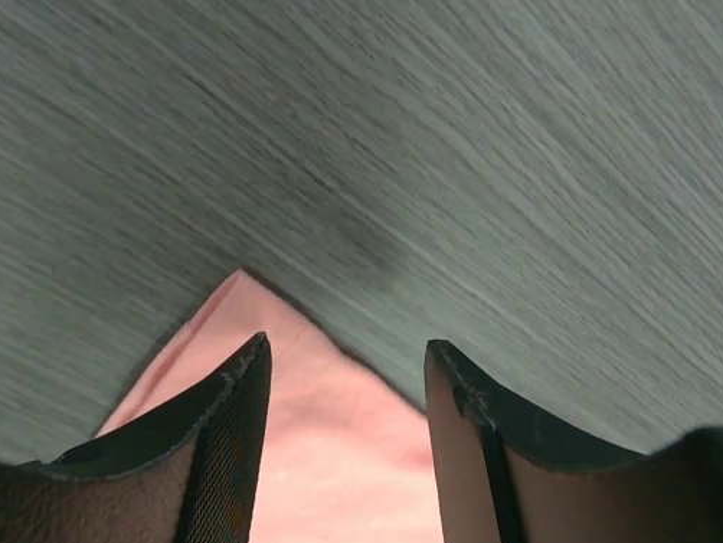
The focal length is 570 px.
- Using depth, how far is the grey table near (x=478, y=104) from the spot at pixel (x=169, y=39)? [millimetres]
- 81 millimetres
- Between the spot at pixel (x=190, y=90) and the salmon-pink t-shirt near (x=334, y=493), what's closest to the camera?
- The spot at pixel (x=190, y=90)
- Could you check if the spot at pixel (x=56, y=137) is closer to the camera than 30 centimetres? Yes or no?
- Yes
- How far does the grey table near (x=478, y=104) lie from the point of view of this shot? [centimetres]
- 15.6 centimetres
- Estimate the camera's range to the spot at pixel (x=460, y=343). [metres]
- 0.181 metres
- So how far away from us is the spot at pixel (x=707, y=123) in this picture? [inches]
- 6.9 inches
